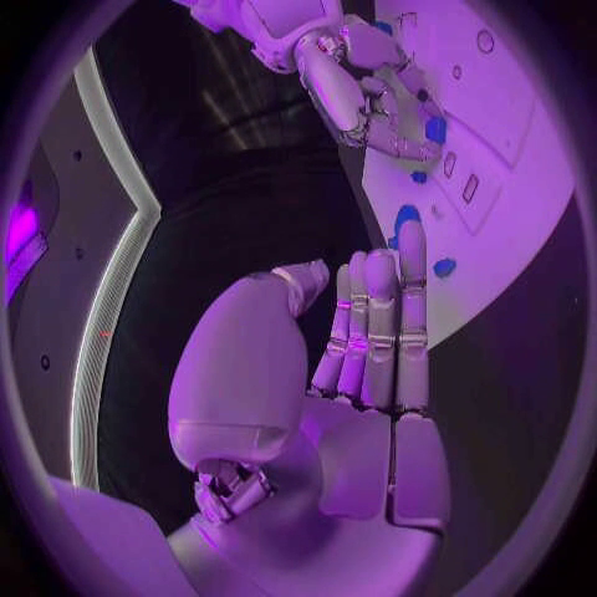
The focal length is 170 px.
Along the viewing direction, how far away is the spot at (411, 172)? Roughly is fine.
Approximately 7 inches
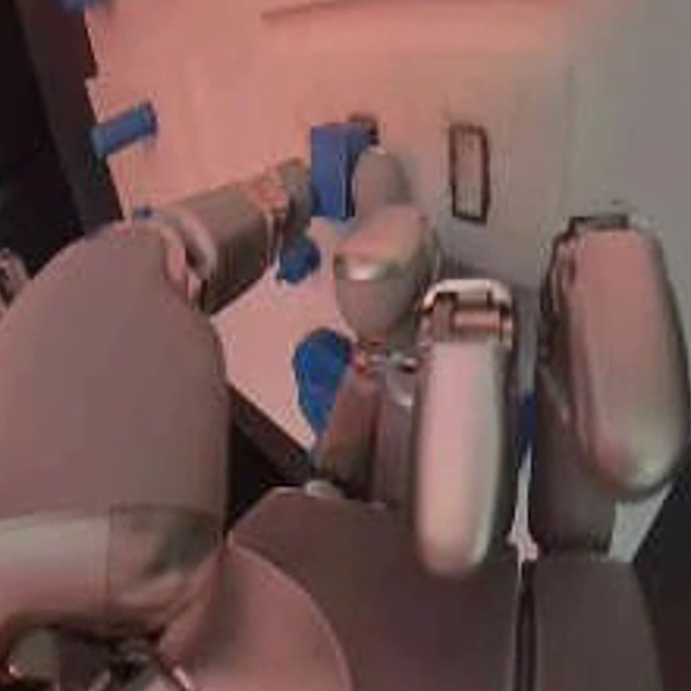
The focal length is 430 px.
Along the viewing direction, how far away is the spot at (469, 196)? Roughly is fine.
Approximately 4 inches
